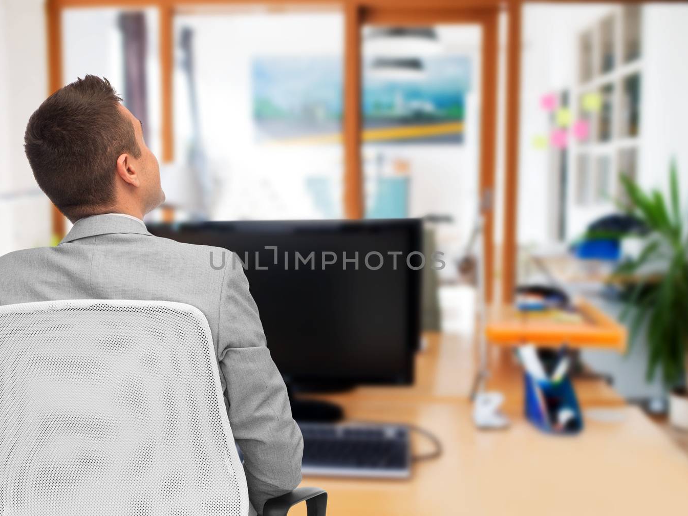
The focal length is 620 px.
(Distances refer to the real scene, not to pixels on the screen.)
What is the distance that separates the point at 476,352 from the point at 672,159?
5.92 ft

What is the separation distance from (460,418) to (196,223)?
2.38 ft

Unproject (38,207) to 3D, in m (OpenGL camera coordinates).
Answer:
(-0.92, 0.15, -1.85)

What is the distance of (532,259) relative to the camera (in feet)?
9.88

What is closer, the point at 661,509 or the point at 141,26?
the point at 661,509

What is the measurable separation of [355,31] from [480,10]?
1.96 ft

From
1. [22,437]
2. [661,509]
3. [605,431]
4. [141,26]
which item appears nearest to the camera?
[22,437]

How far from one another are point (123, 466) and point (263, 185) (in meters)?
2.43

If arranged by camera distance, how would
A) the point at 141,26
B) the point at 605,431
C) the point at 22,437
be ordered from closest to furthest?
the point at 22,437
the point at 605,431
the point at 141,26

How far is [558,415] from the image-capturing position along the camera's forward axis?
1330mm

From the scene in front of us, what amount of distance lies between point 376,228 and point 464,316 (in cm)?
97

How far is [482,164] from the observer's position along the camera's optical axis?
2996 millimetres

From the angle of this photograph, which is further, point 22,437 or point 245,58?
point 245,58

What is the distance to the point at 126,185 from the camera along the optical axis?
0.64m

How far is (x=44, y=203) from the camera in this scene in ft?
5.65

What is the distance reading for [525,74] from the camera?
2.97 meters

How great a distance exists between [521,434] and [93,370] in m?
0.97

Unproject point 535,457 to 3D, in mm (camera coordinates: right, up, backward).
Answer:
(365, -380, -1199)

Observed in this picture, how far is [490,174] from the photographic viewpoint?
2999 millimetres

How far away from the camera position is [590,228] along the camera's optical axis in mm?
3090

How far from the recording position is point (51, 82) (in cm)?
147

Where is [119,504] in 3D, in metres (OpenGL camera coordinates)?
(-0.24, -0.26, -0.66)

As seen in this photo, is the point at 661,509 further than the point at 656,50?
No
